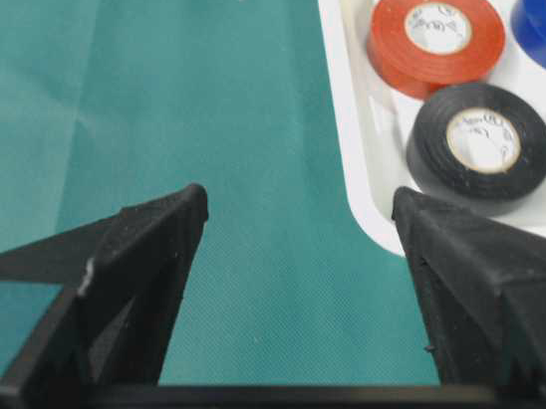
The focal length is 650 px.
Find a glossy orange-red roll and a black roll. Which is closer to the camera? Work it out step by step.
Glossy orange-red roll: pixel (436, 33), depth ≈ 37.6 cm
Black roll: pixel (481, 110), depth ≈ 33.2 cm
Depths: 33.2 < 37.6
Answer: black roll
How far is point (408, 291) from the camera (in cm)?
30.2
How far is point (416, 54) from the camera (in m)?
0.348
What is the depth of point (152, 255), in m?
0.114
